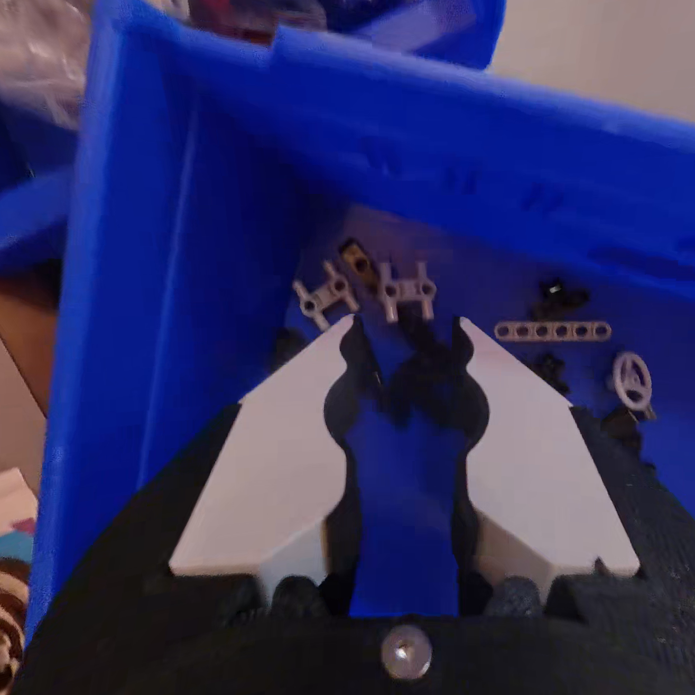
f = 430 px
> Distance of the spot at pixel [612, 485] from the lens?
The camera is 6.9 cm from the spot at pixel [612, 485].
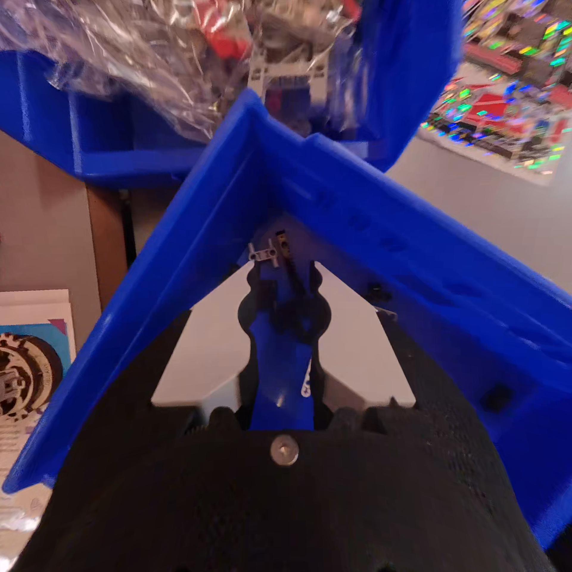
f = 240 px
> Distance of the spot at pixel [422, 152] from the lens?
The camera is 19.4 cm from the spot at pixel [422, 152].
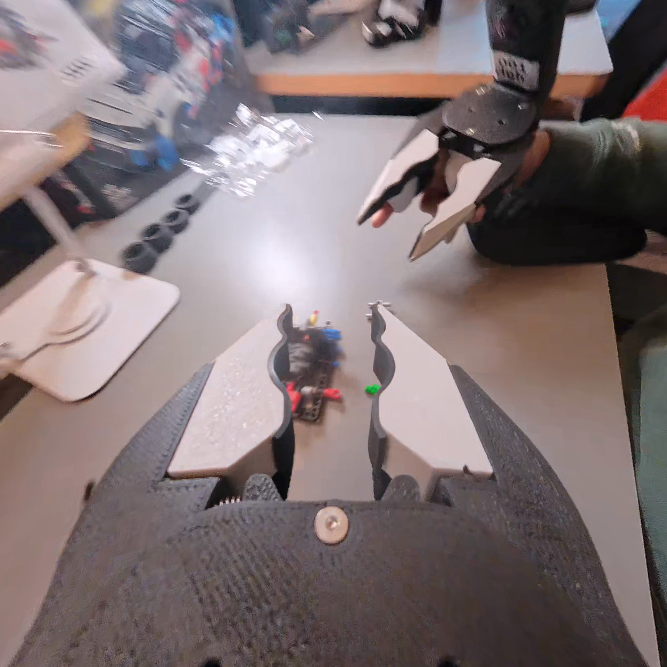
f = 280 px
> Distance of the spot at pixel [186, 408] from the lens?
The camera is 7.7 cm from the spot at pixel [186, 408].
